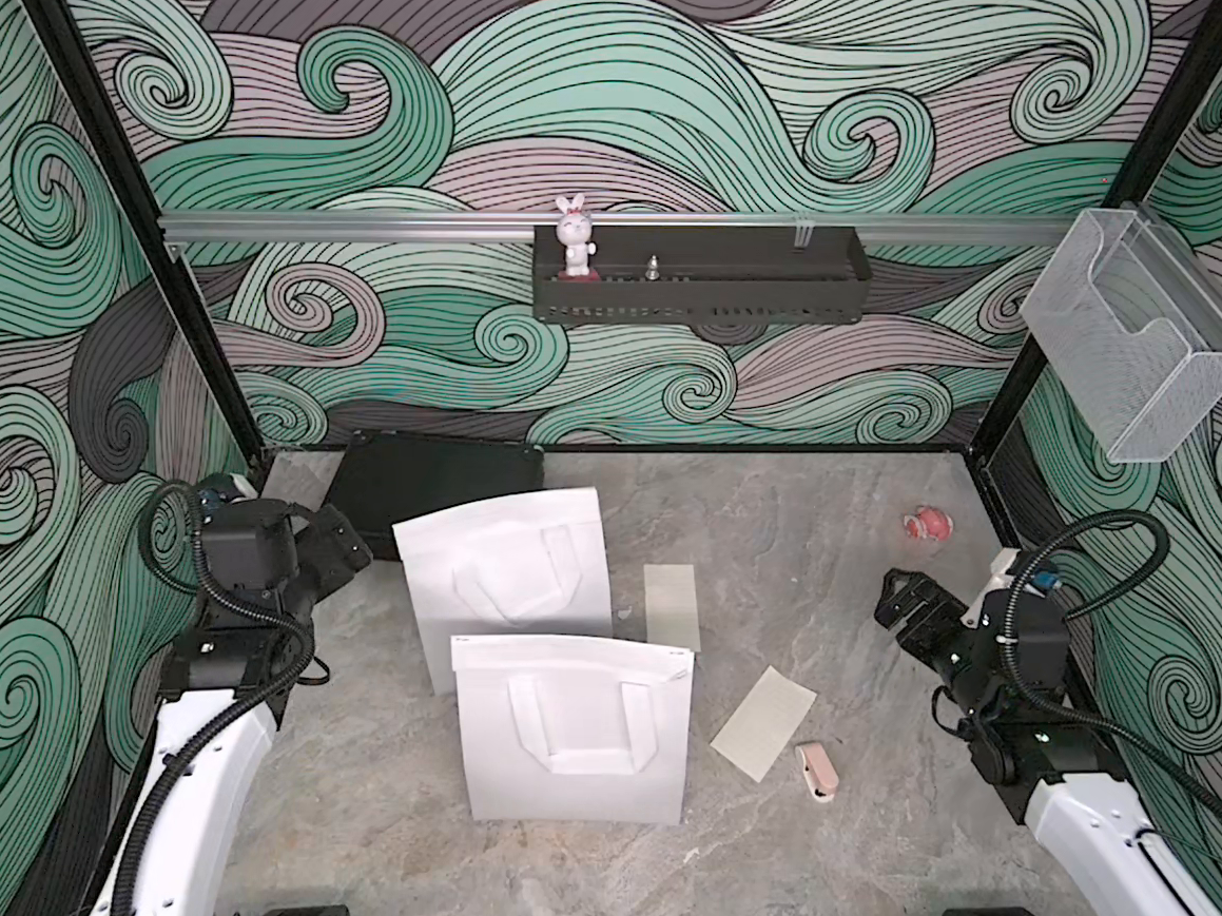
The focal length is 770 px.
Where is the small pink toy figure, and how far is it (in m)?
(926, 523), 1.107 m
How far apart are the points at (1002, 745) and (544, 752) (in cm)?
40.8
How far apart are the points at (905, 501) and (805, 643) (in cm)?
31.9
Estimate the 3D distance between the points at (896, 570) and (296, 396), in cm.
91.4
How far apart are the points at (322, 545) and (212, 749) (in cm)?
24.6
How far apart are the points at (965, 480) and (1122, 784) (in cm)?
72.1
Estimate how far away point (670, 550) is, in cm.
111.3
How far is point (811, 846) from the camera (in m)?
0.84
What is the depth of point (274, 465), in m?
1.22
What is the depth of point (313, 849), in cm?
84.3
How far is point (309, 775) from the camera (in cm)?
89.8
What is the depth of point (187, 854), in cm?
43.5
